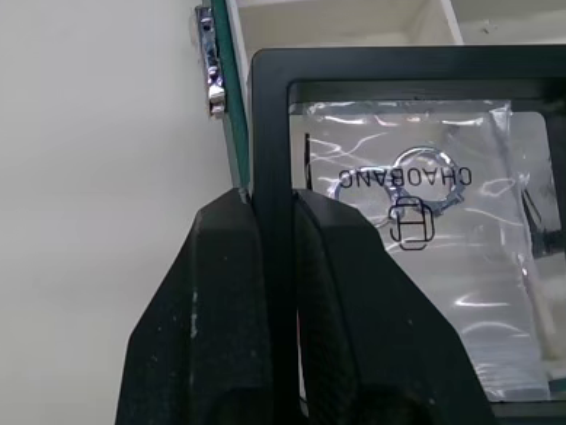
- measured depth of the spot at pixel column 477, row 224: 111 millimeters
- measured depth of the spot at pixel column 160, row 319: 68 millimeters
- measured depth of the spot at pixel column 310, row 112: 113 millimeters
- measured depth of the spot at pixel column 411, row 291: 71 millimeters
